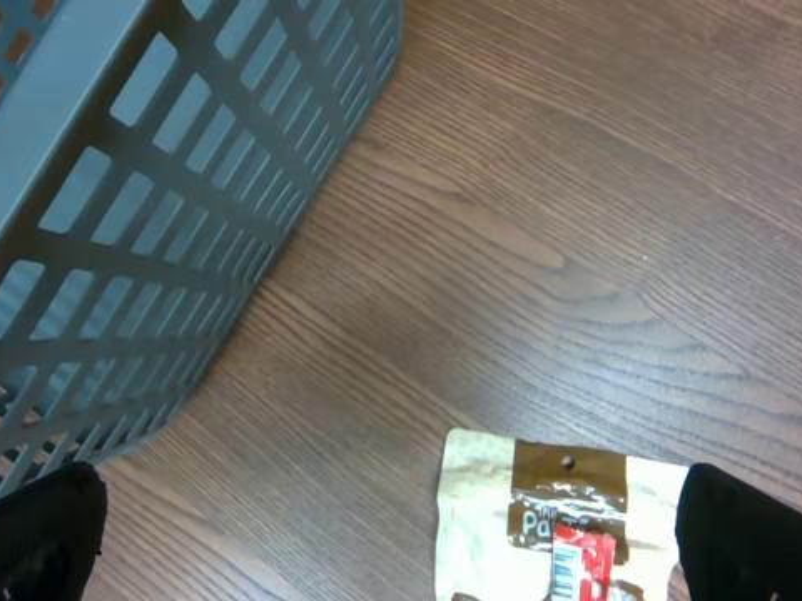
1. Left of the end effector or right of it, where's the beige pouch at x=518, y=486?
right
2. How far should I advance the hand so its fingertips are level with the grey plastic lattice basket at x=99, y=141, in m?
That'd be 0.075 m.
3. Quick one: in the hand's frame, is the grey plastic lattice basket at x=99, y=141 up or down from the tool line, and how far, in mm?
The gripper should go 48 mm up.
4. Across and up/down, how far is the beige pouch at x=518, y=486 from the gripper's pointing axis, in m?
Shift 0.084 m right and 0.182 m down.
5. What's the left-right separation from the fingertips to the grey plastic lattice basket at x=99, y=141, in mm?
I'd say 75 mm left.
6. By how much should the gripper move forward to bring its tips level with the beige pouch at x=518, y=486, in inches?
Around 7.2 in forward.
